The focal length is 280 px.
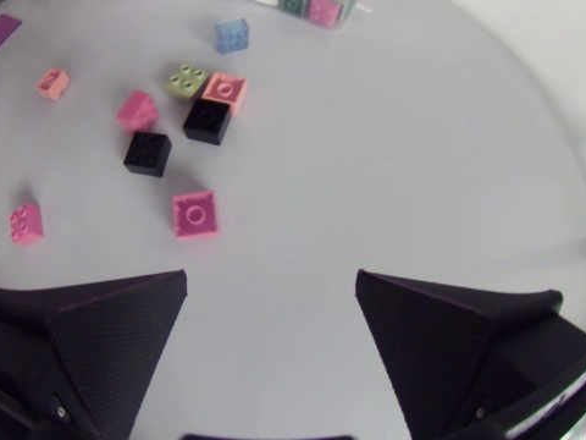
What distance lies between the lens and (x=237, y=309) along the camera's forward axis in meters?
0.200

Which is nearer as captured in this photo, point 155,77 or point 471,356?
point 471,356

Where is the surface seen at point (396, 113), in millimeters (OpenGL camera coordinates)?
(111, 112, -266)

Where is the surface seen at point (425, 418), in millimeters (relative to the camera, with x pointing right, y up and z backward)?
(36, -53, -54)

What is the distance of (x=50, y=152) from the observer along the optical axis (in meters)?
0.198

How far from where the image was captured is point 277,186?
227 millimetres

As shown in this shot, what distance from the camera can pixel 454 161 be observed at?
0.872ft

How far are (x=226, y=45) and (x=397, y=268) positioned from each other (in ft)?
0.896

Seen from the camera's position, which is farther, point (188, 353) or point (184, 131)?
point (184, 131)

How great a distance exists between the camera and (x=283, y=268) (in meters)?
0.212

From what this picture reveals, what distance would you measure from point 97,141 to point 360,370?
1.034 feet

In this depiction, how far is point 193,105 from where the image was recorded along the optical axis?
0.209 metres

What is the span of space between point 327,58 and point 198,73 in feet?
0.474

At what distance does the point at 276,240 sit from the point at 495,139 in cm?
32.0

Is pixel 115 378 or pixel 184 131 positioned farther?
pixel 184 131

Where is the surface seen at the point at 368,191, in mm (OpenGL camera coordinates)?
(66, 25, -239)

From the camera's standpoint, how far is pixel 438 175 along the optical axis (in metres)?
0.257

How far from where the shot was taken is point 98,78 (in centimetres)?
22.5

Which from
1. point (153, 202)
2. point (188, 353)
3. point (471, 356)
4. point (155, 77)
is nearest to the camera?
point (471, 356)

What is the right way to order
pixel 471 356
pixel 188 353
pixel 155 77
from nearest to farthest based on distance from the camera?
pixel 471 356 < pixel 188 353 < pixel 155 77

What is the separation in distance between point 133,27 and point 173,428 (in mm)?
441

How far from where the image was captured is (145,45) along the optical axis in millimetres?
243

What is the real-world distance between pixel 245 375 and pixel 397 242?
6.57 inches
